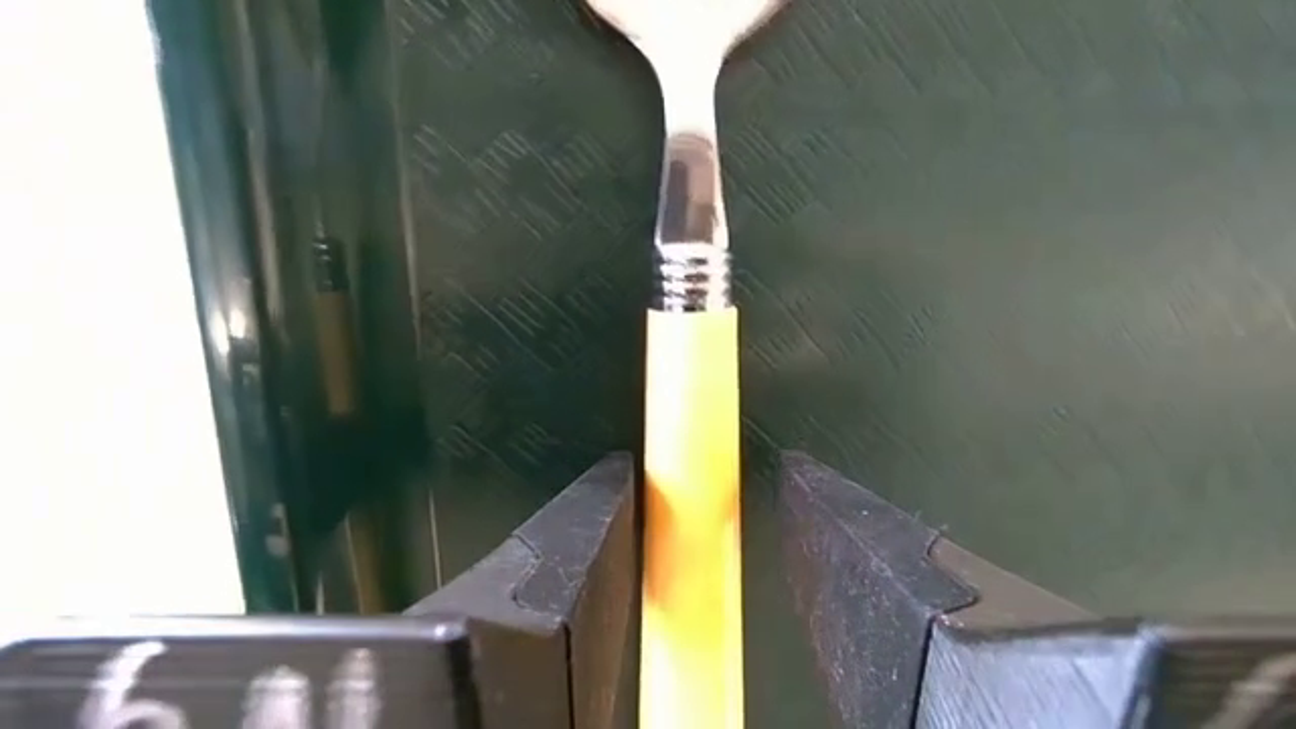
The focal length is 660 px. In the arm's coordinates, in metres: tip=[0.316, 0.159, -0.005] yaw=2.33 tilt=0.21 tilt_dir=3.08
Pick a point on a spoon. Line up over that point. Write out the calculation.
Spoon: at (689, 406)
Going straight down, the gripper lands at: (713, 484)
Offset right in the picture: about -0.005 m
Offset up in the picture: about 0.016 m
Picture right, in the arm's axes = (cos(yaw), sin(yaw)) = (cos(2.33), sin(2.33)) = (-0.688, 0.725)
Picture up, in the arm's axes = (-sin(yaw), cos(yaw)) = (-0.725, -0.688)
Move = offset right * picture right + offset up * picture up = -0.005 * (-0.688, 0.725) + 0.016 * (-0.725, -0.688) = (-0.008, -0.015) m
New position = tip + move = (0.316, 0.159) + (-0.008, -0.015) = (0.308, 0.144) m
Length of the move = sqrt((-0.008)^2 + (-0.015)^2) = 0.017 m
Lined up already (within 0.02 m)? 0.017 < 0.02, so yes
